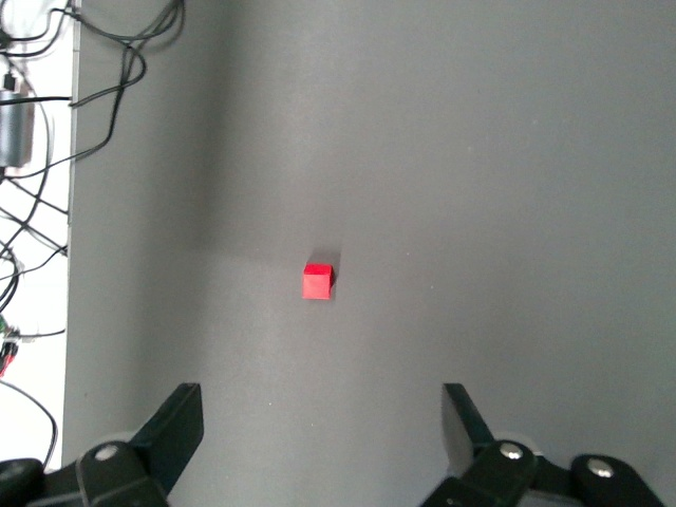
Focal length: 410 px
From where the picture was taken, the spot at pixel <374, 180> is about 58 centimeters away.
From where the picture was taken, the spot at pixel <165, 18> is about 56 centimeters away.
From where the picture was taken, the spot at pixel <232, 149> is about 59 centimeters away.
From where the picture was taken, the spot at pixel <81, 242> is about 62 centimeters away.
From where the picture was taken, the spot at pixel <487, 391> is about 63 centimeters away.
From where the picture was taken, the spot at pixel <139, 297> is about 64 centimeters away.
